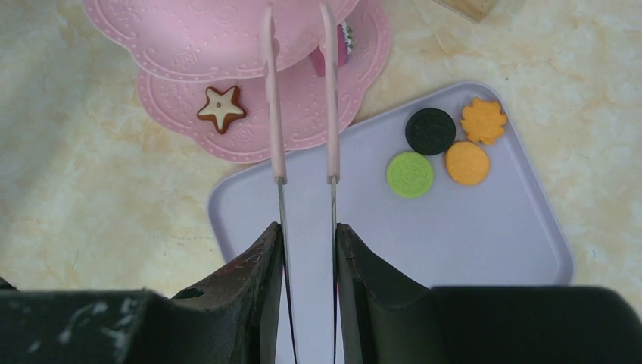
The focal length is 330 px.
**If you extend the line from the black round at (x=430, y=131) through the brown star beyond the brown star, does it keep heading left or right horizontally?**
left

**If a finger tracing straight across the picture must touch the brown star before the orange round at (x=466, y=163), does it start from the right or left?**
left

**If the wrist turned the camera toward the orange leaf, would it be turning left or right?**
right

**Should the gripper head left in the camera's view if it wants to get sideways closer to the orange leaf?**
no

